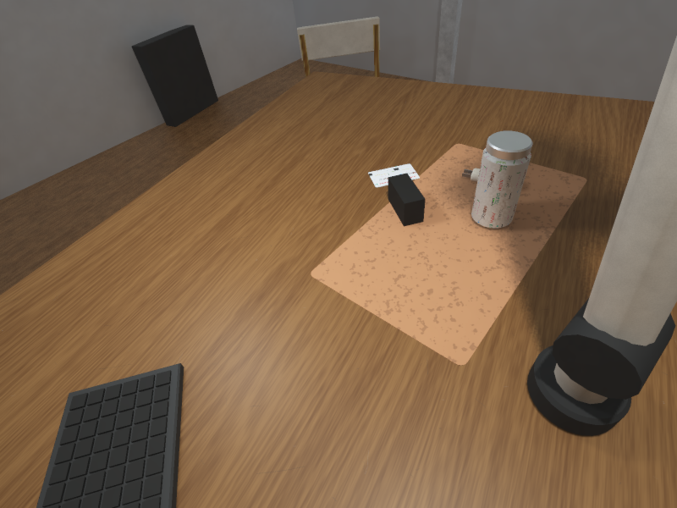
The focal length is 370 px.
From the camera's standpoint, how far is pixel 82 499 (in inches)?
13.95

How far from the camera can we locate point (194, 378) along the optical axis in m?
0.449

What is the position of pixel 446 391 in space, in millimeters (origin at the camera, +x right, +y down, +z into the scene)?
(118, 150, 407)

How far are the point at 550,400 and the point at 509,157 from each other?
0.980ft

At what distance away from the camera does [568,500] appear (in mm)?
328

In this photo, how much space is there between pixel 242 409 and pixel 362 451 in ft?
0.460

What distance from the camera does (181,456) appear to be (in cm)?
38.7

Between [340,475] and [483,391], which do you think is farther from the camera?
[483,391]

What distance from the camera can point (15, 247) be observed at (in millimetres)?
2230

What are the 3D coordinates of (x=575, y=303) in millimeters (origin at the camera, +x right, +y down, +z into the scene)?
(298, 62, 470)

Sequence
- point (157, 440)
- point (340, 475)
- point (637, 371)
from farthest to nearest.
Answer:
point (157, 440) > point (340, 475) > point (637, 371)

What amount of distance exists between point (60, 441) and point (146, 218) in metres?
0.403

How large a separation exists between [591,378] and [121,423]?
46.0 centimetres

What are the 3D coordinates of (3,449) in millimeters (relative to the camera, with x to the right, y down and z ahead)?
(-369, 215, 411)

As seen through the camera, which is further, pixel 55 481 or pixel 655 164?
pixel 55 481

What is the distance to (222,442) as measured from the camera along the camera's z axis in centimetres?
39.3

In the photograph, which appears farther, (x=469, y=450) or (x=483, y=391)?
(x=483, y=391)

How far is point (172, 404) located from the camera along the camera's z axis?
41.4 cm

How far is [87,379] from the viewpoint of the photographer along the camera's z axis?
1.517 ft

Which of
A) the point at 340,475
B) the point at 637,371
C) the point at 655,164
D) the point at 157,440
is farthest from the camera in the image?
the point at 157,440

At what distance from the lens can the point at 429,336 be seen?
45.7 centimetres

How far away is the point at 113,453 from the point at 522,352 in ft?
1.484

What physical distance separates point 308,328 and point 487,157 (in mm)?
335
